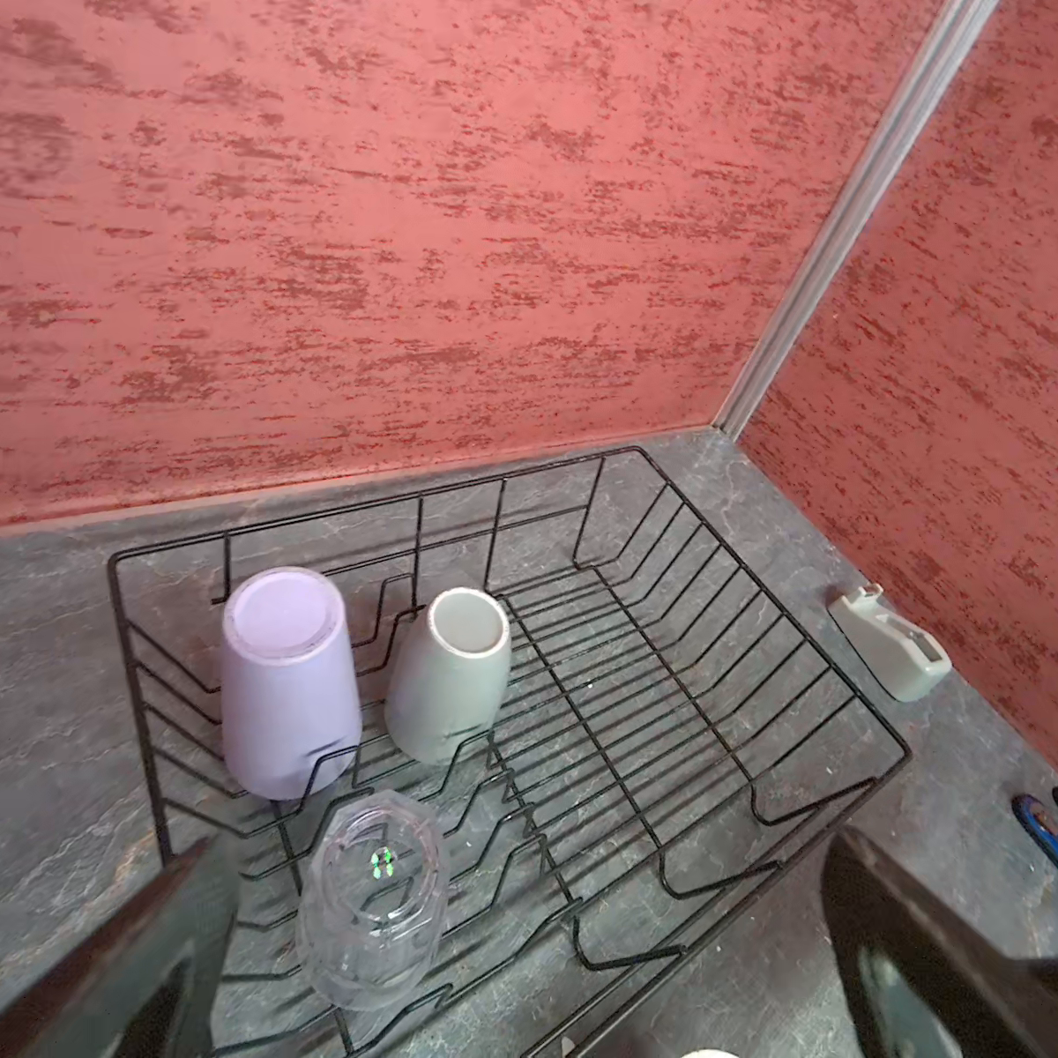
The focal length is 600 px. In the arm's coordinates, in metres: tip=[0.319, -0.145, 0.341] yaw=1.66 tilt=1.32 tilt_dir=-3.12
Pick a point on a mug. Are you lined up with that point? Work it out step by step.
Mug: pixel (455, 655)
Where the gripper would land, going straight down: below the image
Gap right in the image ≈ 0.008 m
Gap up in the image ≈ 0.179 m
Image right, in the arm's axes = (cos(yaw), sin(yaw)) = (cos(1.66), sin(1.66)) = (-0.089, 0.996)
Image up, in the arm's axes = (-sin(yaw), cos(yaw)) = (-0.996, -0.089)
Move = gap right · image right + gap up · image up = 0.008 · (-0.089, 0.996) + 0.179 · (-0.996, -0.089) = (-0.179, -0.008) m
Goal = tip + move = (0.319, -0.145) + (-0.179, -0.008) = (0.140, -0.153) m
Length of the move = √((-0.179)² + (-0.008)²) = 0.179 m
Lined up (within 0.02 m)? 0.179 ≥ 0.02, so no
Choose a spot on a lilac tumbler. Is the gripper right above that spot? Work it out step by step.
Lilac tumbler: pixel (290, 685)
Where the gripper would land, going straight down: below the image
Gap right in the image ≈ -0.076 m
Gap up in the image ≈ 0.141 m
Image right, in the arm's axes = (cos(yaw), sin(yaw)) = (cos(1.66), sin(1.66)) = (-0.089, 0.996)
Image up, in the arm's axes = (-sin(yaw), cos(yaw)) = (-0.996, -0.089)
Move = gap right · image right + gap up · image up = -0.076 · (-0.089, 0.996) + 0.141 · (-0.996, -0.089) = (-0.134, -0.088) m
Goal = tip + move = (0.319, -0.145) + (-0.134, -0.088) = (0.185, -0.233) m
Length of the move = √((-0.134)² + (-0.088)²) = 0.160 m
Lined up (within 0.02 m)? 0.160 ≥ 0.02, so no
